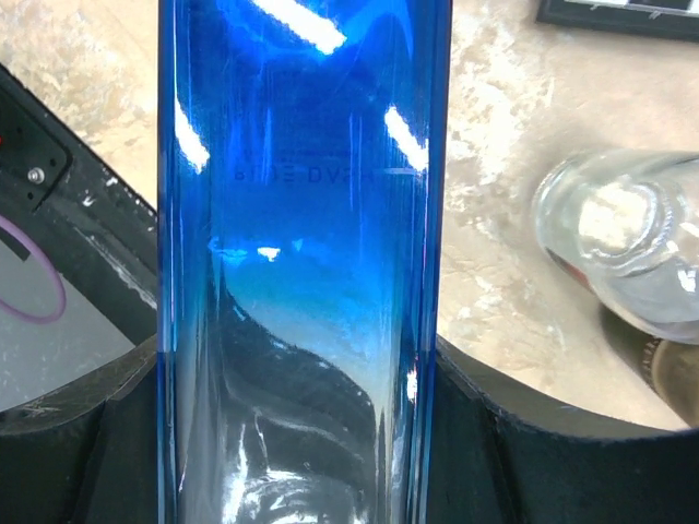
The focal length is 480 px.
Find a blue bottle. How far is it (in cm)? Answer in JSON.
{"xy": [303, 81], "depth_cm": 9.7}
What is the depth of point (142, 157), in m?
0.406
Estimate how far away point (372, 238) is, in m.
0.100
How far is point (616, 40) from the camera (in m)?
0.318
